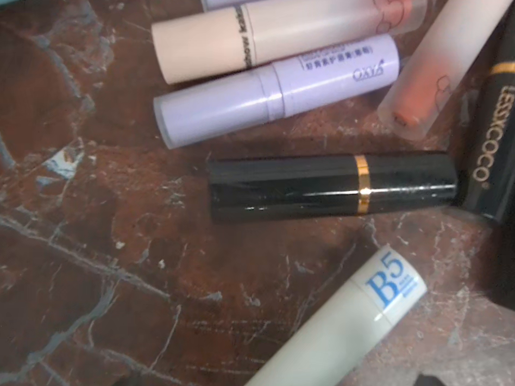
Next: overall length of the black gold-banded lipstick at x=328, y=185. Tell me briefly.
Physically, the black gold-banded lipstick at x=328, y=185 is about 7.9 centimetres in length.
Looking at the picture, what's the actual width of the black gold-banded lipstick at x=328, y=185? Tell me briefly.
Edge to edge, the black gold-banded lipstick at x=328, y=185 spans 1.8 centimetres.
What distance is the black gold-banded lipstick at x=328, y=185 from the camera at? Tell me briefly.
In this image, the depth of the black gold-banded lipstick at x=328, y=185 is roughly 11.4 centimetres.
